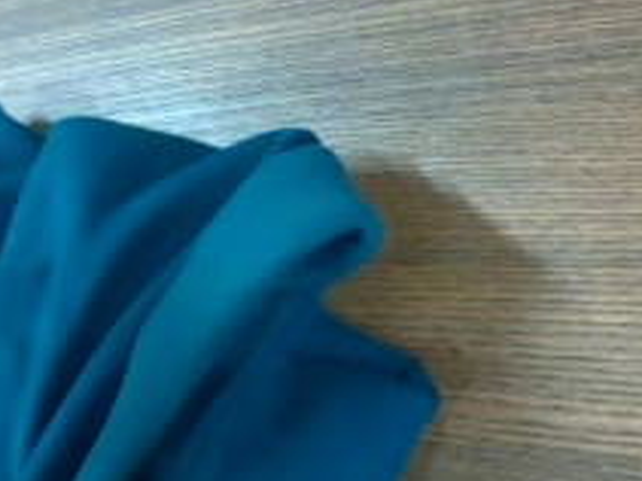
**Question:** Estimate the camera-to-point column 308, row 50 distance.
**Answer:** It's 346 mm away.

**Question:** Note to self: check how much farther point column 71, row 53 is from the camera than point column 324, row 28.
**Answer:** It's 52 mm deeper.

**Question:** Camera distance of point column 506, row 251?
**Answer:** Its depth is about 297 mm.

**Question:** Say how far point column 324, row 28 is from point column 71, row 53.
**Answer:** Approximately 113 mm.

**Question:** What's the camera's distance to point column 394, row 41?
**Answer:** Maybe 332 mm.

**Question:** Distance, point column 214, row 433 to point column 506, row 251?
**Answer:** Roughly 102 mm.

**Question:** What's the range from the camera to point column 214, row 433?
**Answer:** Somewhere near 287 mm.

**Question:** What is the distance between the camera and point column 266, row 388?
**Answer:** Around 293 mm.

